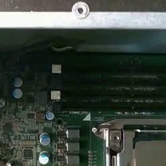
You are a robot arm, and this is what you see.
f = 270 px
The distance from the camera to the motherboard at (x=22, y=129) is 222 millimeters.
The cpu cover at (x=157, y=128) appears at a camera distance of 235 millimeters.
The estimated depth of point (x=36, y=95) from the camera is 223 millimeters.
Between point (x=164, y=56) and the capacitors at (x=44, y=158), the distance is 130 millimeters.
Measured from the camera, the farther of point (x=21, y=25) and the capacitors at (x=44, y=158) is the capacitors at (x=44, y=158).
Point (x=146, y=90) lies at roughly 234 millimeters from the camera.
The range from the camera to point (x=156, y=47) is 217 millimeters.
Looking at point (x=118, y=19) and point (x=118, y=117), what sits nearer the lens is point (x=118, y=19).
